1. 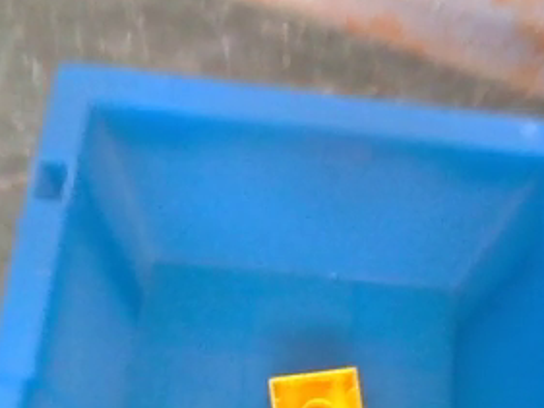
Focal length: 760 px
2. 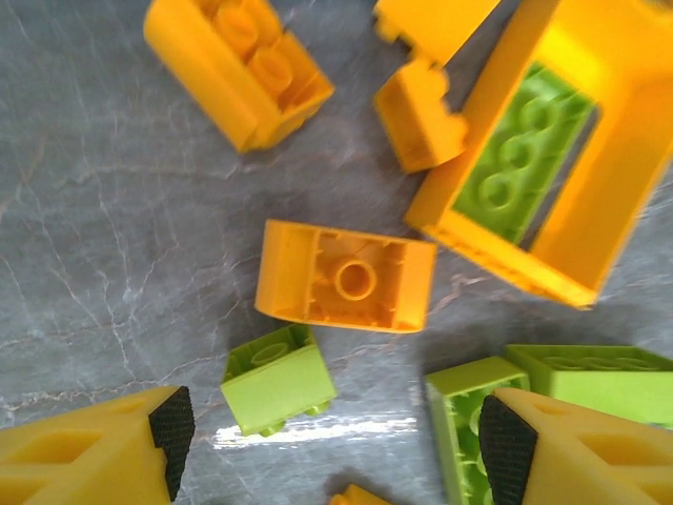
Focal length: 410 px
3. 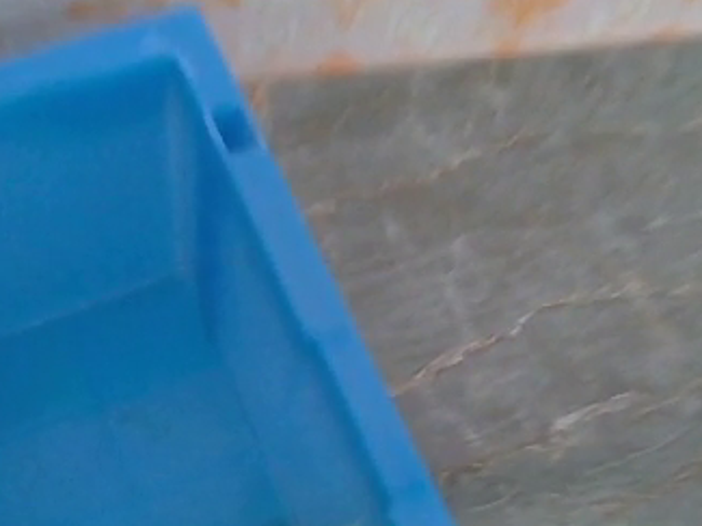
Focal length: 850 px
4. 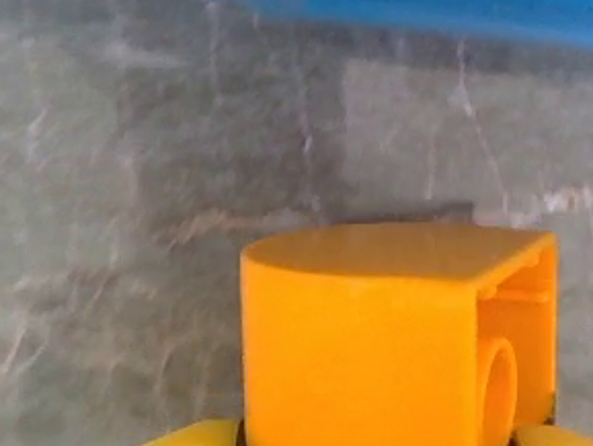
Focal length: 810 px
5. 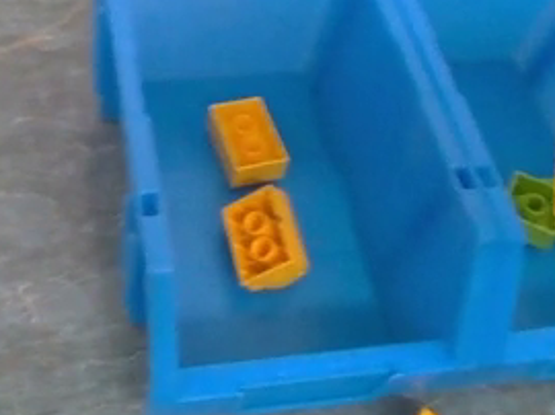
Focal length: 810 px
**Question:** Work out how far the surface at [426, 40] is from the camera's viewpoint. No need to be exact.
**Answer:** 42 centimeters

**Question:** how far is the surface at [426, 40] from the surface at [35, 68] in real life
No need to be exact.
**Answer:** 24 centimeters

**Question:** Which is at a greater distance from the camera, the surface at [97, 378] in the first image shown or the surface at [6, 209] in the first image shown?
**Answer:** the surface at [6, 209] in the first image shown

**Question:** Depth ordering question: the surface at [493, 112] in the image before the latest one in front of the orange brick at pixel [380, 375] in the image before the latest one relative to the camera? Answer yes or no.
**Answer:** no

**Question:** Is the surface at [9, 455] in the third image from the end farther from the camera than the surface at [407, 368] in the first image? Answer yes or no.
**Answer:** no

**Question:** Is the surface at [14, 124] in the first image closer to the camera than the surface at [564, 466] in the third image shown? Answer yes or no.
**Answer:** no

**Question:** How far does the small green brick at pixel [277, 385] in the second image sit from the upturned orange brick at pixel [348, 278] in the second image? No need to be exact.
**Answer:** 4 centimeters

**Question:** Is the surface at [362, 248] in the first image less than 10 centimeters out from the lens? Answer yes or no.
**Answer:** no

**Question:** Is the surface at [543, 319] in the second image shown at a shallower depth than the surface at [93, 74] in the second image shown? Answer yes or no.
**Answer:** no

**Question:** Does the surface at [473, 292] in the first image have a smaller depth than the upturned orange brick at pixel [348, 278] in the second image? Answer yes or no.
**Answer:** no

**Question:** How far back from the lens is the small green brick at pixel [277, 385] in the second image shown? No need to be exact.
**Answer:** 13 centimeters

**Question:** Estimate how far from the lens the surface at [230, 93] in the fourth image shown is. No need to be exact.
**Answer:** 10 centimeters

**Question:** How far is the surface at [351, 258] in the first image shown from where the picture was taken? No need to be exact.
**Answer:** 29 centimeters

